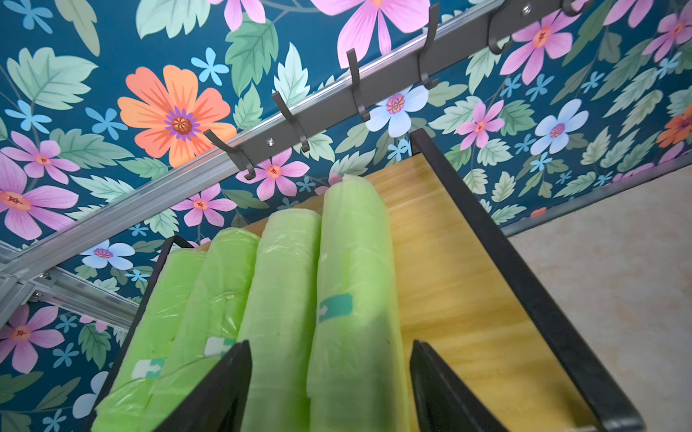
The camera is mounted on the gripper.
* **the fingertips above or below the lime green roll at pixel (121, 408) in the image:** above
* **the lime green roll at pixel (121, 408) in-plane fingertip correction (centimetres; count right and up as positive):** -12.4, -6.8
